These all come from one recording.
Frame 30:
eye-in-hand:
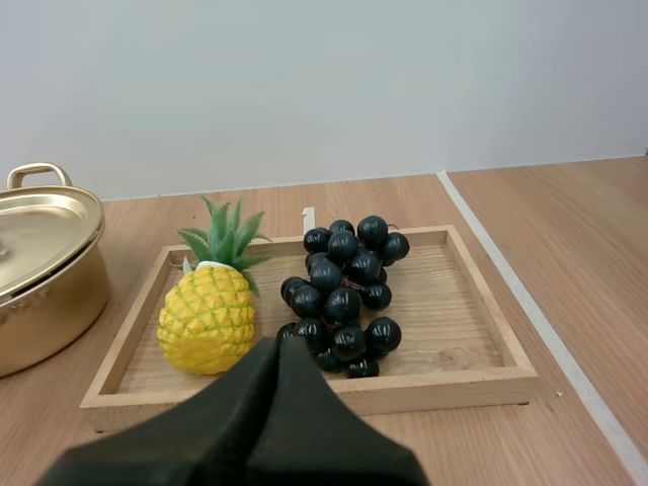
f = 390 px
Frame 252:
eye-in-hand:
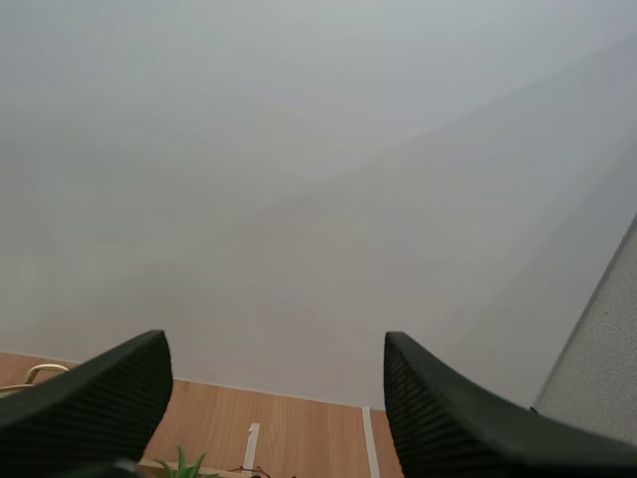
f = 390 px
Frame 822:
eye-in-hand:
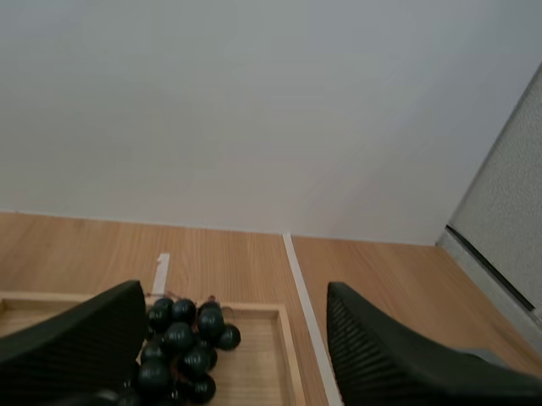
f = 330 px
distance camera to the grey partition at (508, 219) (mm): 432
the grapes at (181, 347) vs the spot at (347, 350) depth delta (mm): 150
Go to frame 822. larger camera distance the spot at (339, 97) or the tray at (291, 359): spot at (339, 97)
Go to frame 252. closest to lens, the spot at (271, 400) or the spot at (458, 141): spot at (458, 141)
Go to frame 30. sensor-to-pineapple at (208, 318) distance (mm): 221
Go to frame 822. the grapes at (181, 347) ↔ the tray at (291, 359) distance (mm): 100
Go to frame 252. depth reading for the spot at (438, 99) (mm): 418
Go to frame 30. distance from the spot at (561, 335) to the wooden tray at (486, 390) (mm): 87
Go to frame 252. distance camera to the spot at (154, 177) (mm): 450
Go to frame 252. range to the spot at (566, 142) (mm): 440
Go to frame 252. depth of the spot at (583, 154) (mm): 446
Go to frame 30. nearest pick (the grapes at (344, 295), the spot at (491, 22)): grapes at (344, 295)
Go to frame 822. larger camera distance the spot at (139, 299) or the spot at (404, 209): spot at (404, 209)
